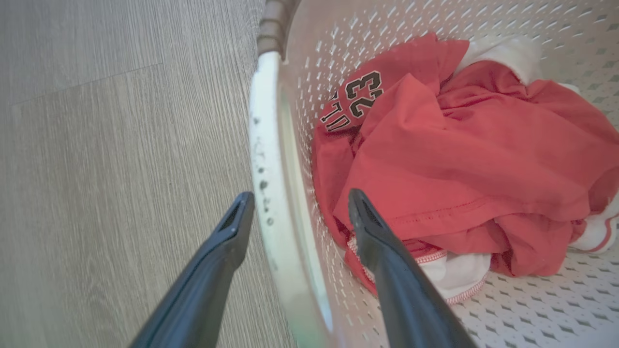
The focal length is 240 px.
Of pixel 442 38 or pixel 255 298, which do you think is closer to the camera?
pixel 442 38

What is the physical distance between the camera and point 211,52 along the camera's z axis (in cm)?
26.6

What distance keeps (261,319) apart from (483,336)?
7.44 inches

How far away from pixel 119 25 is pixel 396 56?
315 mm

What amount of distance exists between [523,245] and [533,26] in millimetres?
179

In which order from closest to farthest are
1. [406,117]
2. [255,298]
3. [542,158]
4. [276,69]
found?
1. [276,69]
2. [406,117]
3. [542,158]
4. [255,298]

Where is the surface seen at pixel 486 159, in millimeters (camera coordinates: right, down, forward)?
(127, -4, 165)

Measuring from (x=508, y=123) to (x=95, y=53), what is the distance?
43.5 cm

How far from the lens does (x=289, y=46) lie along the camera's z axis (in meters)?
0.115

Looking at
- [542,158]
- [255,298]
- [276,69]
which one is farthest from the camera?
[255,298]

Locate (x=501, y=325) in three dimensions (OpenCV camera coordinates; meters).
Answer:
(0.127, 0.106, 0.146)

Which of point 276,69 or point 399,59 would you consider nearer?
point 276,69

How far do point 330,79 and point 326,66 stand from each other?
0.050 feet

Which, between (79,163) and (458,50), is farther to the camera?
(79,163)

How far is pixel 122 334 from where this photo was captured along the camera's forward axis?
0.228 meters

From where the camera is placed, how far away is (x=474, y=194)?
6.84 inches

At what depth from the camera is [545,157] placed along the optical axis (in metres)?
0.185

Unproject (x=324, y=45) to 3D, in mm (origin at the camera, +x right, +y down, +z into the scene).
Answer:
(10, -75, 147)

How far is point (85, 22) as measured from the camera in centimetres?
27.0

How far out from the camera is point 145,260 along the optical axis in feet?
0.770

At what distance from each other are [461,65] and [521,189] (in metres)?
0.118

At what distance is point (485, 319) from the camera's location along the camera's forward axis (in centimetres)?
15.2

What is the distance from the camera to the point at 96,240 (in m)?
0.237
